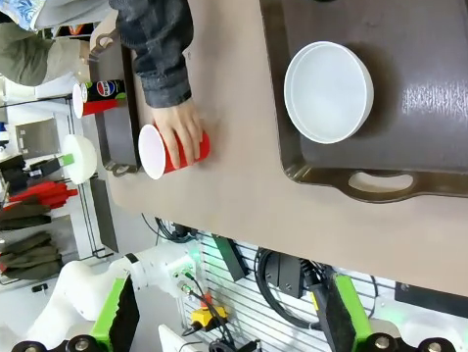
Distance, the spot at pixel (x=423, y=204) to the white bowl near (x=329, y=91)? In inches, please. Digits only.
7.0
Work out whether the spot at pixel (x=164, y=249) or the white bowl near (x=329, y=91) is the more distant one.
spot at pixel (x=164, y=249)
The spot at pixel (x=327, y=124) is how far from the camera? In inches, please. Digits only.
16.6
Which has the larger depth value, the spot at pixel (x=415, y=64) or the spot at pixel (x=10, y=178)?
spot at pixel (x=10, y=178)
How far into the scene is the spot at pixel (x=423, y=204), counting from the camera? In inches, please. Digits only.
14.4
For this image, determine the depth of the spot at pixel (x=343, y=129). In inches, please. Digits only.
16.0
